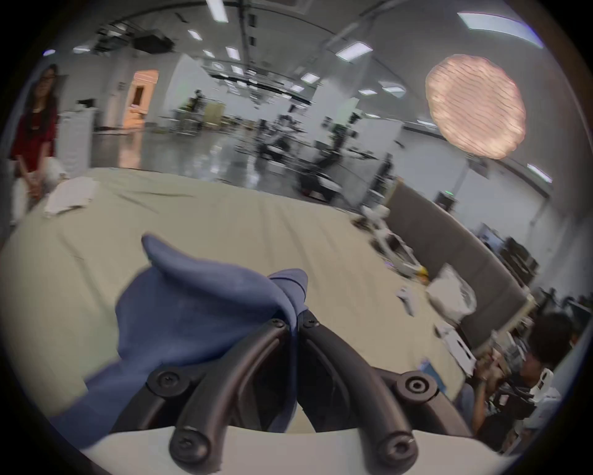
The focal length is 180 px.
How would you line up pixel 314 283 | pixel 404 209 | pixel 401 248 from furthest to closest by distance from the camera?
pixel 404 209 → pixel 401 248 → pixel 314 283

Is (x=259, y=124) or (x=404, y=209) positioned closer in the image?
(x=404, y=209)

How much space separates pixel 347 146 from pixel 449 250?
83.00 inches

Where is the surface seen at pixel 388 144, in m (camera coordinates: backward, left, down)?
(-2.264, -1.438, -1.468)

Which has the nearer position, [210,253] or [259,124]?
[210,253]

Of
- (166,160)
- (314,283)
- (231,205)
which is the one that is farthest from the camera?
(166,160)

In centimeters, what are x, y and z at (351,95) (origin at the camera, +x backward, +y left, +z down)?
(-433.0, -178.0, -471.3)

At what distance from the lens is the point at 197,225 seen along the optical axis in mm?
473

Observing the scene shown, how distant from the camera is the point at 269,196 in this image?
2.779 ft

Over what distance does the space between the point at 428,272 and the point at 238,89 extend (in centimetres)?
727.8

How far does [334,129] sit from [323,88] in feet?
11.887

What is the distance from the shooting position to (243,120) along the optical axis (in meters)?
5.338

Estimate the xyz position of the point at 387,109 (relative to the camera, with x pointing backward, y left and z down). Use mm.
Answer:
(-5609, -3941, -5600)

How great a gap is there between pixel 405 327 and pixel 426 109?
25.243ft

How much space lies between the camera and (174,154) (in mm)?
2416

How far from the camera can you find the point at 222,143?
13.328ft

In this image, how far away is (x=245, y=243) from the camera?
0.494 m

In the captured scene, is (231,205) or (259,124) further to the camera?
(259,124)

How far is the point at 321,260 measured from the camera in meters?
0.568

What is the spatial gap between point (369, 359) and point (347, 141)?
8.450 feet

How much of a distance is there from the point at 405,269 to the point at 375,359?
48.6cm

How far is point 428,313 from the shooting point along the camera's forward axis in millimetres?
534

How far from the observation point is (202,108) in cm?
439.5
